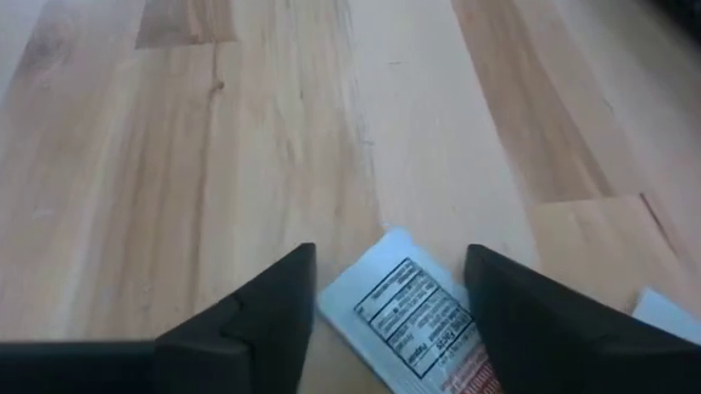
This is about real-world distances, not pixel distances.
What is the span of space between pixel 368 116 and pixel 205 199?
52mm

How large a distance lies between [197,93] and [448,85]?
0.08m

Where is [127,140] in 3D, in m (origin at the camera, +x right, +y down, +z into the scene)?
(-0.066, -0.017, 0.116)

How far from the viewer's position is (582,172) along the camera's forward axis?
10.9cm

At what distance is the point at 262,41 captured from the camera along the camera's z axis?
0.13m

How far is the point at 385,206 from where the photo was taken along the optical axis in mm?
106

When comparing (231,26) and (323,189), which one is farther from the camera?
(231,26)

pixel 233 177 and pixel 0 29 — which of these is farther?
pixel 0 29

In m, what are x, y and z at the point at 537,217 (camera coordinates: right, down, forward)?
(0.050, 0.005, 0.104)

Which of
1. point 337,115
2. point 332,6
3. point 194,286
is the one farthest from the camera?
point 332,6

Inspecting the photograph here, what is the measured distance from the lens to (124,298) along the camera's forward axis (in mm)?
96

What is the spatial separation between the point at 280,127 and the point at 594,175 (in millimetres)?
91

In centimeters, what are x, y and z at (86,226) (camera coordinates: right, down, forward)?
(-7.0, 0.8, 10.5)

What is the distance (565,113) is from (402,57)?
5.4cm

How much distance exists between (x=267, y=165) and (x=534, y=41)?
0.321 feet

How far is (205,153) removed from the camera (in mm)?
114

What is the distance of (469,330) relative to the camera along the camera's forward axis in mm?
92

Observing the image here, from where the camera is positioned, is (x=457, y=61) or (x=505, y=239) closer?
(x=505, y=239)

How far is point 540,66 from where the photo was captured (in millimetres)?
126

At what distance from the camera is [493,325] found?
86mm

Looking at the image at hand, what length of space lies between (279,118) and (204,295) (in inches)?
2.15

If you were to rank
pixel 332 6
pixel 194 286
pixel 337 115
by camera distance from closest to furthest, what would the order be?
pixel 194 286 → pixel 337 115 → pixel 332 6

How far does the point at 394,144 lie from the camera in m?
0.11
